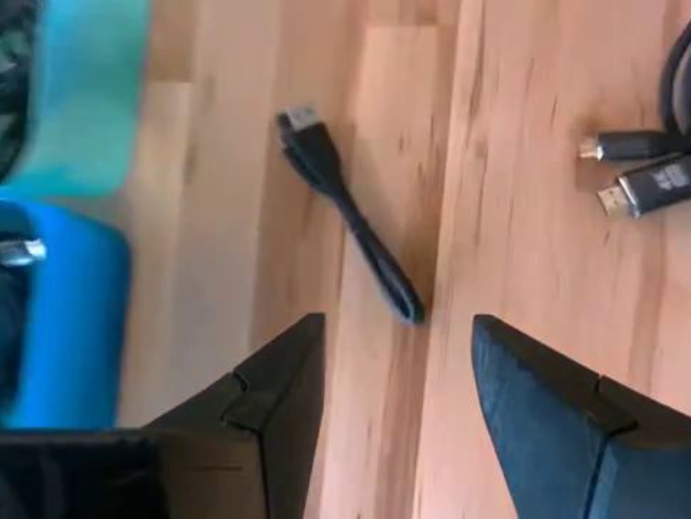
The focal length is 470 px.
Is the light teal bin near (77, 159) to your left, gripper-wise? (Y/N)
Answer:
Y.
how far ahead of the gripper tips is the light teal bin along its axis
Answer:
0.113m.
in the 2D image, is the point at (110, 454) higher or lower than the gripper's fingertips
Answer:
Lower.
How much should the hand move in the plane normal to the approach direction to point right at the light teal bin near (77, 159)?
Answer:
0.136m to the left, 0.029m up.
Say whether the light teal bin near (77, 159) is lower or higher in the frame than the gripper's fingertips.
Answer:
Higher.
